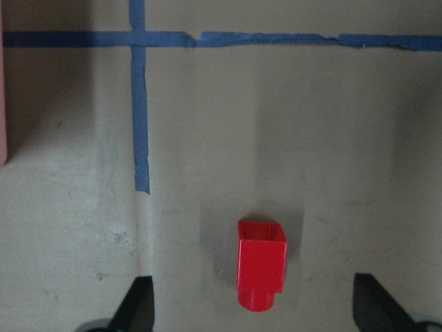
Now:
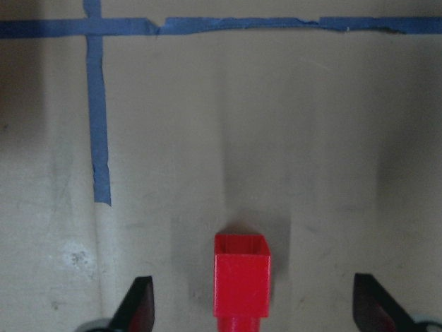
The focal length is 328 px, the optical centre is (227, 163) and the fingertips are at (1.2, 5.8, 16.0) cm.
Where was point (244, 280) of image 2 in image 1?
[264, 262]
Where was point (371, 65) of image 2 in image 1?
[383, 78]
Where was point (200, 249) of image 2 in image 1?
[224, 233]
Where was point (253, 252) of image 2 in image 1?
[270, 238]
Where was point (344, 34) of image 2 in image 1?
[360, 50]
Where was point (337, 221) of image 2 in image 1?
[344, 213]
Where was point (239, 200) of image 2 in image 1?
[259, 193]
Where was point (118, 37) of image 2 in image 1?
[159, 48]
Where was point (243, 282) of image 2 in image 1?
[262, 263]
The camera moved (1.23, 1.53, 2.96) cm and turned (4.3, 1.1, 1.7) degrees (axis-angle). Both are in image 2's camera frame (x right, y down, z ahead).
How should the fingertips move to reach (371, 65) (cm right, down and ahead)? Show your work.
Same point in image 1: (383, 78)
Lens distortion: small
With the camera's turn undone = (383, 78) rotated by (-4.3, -1.1, -1.7) degrees = (371, 100)
Disparity in y = 100 - 65 = 35 px
Pixels from centre = 100 - 163 = -63 px
Depth = (focal length × move down - pixels from centre × move ahead) / disparity = (328 × 1.53 - (-63) × 2.96) / 35 = (501.84 - (-186.48)) / 35 = 688.32 / 35 = 19.7 cm
Right of the camera = (x - centre x) × depth / focal length = (371 - 227) × 19.7 / 328 = 8.6 cm
Down from the camera = (y - centre y) × depth / focal length = (65 - 163) × 19.7 / 328 = -5.9 cm
Offset = (right, down, depth) - fingertips = (8.6, -5.9, 19.7) - (1.2, 5.8, 16.0) = (7.4, -11.7, 3.7) cm
Between the fingers? no
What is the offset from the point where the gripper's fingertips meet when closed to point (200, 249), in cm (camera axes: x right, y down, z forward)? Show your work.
Same point in image 1: (224, 233)
Lens distortion: small
With the camera's turn undone = (224, 233) rotated by (-4.3, -1.1, -1.7) degrees = (220, 259)
Disparity in x = 220 - 200 = 20 px
Pixels from centre = 220 - 227 = -7 px
Depth = (focal length × move right - pixels from centre × move ahead) / disparity = (328 × 1.23 - (-7) × 2.96) / 20 = (403.44 - (-20.72)) / 20 = 424.16 / 20 = 21.2 cm
Right of the camera = (x - centre x) × depth / focal length = (200 - 227) × 21.2 / 328 = -1.7 cm
Down from the camera = (y - centre y) × depth / focal length = (249 - 163) × 21.2 / 328 = 5.6 cm
Offset = (right, down, depth) - fingertips = (-1.7, 5.6, 21.2) - (1.2, 5.8, 16.0) = (-2.9, -0.2, 5.2) cm
Between the fingers? no
